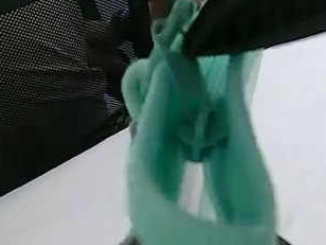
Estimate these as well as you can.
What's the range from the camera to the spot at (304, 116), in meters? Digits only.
0.433
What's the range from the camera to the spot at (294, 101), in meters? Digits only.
0.460
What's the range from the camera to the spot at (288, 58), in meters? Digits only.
0.539
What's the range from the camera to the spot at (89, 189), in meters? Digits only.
0.449
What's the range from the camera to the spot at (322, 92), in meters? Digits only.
0.453
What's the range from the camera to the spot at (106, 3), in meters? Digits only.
0.673
